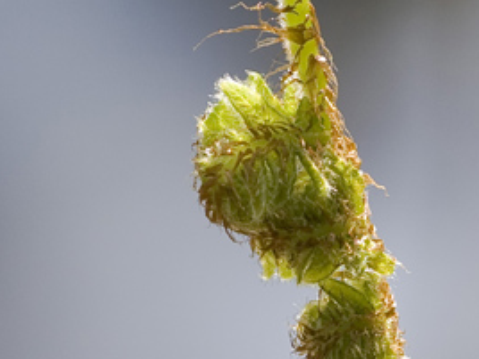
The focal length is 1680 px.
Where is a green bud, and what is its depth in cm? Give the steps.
Position in the image: (283, 177)
Endpoints: (222, 79), (338, 267)
Apparent size = √((338 - 222)² + (267 - 79)²) = 221 px
Real size ≈ 1.4 cm
Distance from the camera = focal length × real size / apparent size = 1680 × 1.4 / 221 = 10.6 cm
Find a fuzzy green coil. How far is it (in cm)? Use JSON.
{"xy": [327, 249], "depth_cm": 10.7}
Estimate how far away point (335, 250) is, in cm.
10.7
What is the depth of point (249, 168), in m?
0.104
